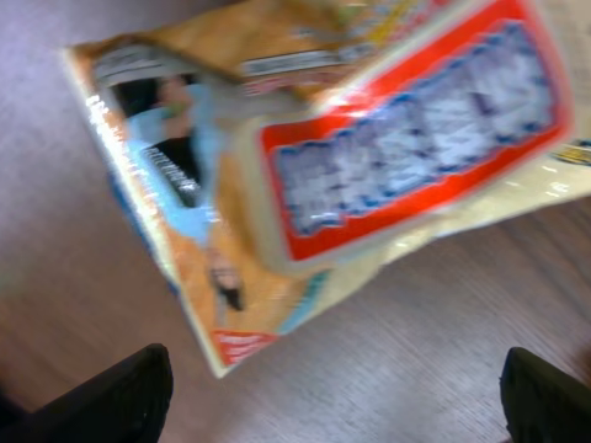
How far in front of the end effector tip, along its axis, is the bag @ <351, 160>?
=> Looks like 0.047 meters.
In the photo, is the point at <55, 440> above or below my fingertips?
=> The point at <55, 440> appears below the fingertips in the photo.
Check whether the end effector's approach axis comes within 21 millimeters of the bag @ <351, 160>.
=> No
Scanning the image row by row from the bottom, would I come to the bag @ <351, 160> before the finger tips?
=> No.
